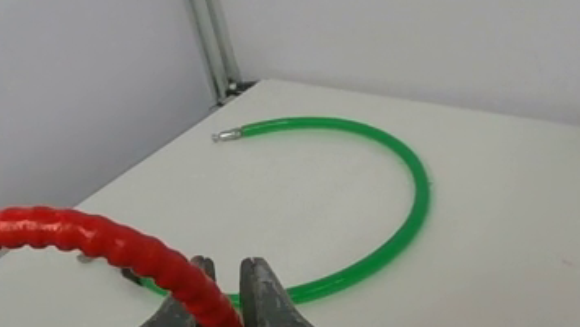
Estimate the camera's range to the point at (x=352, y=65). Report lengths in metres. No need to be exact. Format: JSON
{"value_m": 0.79}
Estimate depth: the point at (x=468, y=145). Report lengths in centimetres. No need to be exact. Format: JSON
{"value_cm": 65}
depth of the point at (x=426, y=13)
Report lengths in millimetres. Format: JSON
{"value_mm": 694}
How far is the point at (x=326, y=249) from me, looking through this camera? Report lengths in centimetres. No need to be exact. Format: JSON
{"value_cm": 56}
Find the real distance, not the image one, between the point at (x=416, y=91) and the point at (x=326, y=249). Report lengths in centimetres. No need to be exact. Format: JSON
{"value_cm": 26}
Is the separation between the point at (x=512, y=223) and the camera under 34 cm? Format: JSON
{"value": false}
